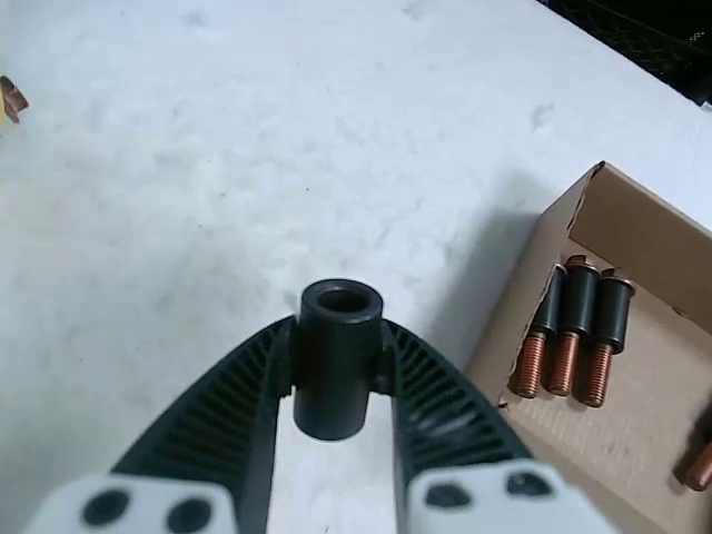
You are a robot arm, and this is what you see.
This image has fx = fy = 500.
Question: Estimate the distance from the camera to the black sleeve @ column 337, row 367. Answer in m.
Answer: Around 0.123 m

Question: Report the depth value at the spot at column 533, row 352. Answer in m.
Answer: Around 0.227 m

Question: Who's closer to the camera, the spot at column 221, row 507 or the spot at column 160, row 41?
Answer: The spot at column 221, row 507

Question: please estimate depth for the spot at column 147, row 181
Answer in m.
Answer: Around 0.226 m

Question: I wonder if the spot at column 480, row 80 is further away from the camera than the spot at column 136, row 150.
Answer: Yep

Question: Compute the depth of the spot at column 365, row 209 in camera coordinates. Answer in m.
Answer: Around 0.253 m

